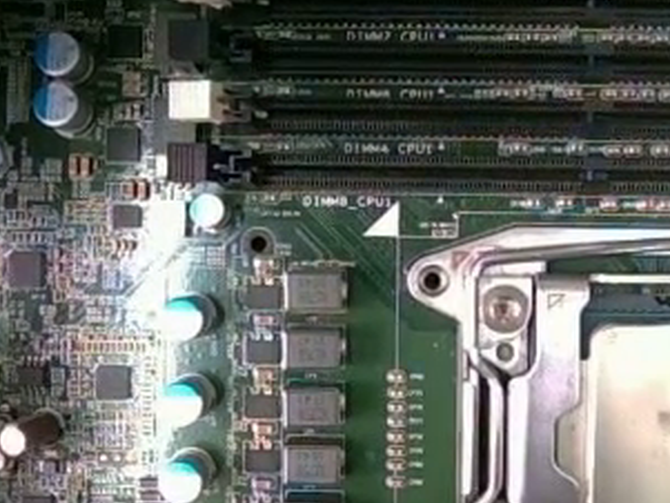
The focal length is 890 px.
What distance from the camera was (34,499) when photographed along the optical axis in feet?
0.542

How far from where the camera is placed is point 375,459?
161 mm

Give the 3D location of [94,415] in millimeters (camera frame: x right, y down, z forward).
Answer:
(-44, 30, 165)

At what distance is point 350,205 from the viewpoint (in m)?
0.162

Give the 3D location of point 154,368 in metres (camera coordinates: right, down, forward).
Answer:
(-0.033, 0.022, 0.164)

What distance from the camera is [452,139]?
16.0 cm

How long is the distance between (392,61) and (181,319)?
60 millimetres

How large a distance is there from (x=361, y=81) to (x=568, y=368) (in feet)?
0.208

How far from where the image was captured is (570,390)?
152 millimetres

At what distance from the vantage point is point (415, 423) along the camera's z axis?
6.33 inches

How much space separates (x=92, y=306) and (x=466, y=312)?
69 mm

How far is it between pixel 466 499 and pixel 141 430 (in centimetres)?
6.1

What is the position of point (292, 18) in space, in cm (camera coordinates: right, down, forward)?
(-0.7, -4.2, 16.0)

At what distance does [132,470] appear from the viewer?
0.540 ft

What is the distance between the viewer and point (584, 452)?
0.152 metres

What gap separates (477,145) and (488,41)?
1.9 centimetres

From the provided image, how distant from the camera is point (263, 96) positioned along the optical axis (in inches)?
6.27

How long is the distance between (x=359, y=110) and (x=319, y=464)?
0.064 meters
